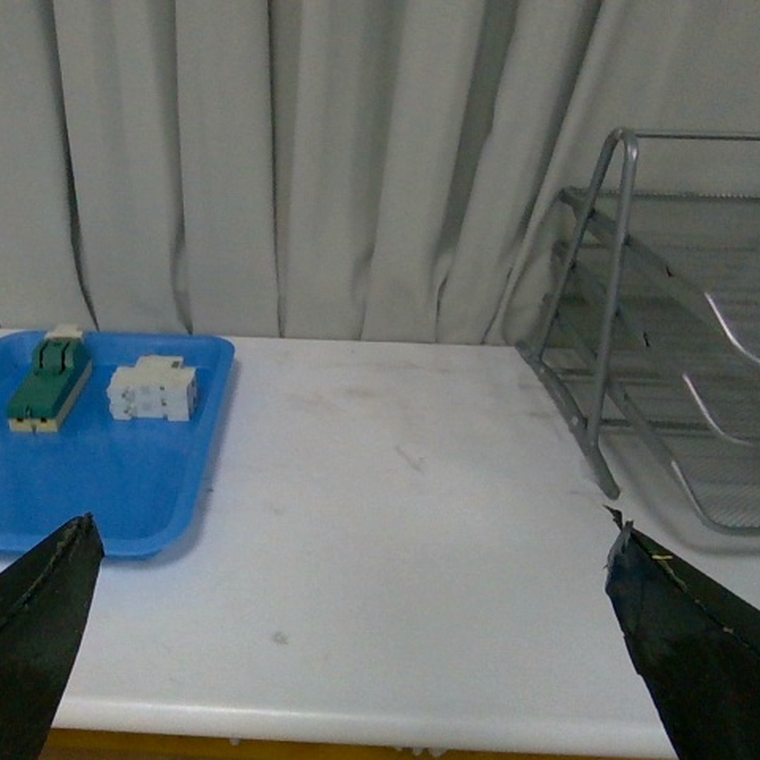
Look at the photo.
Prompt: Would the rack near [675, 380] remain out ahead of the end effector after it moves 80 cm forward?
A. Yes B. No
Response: B.

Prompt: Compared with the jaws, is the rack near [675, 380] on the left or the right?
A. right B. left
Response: A.

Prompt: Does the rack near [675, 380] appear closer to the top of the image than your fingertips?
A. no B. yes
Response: B.

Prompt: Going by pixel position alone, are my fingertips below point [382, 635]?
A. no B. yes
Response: A.

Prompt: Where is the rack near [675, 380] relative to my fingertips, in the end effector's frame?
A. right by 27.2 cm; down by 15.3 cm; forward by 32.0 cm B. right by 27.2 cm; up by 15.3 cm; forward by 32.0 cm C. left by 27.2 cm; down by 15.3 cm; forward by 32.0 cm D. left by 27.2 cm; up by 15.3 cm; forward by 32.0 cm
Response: A.

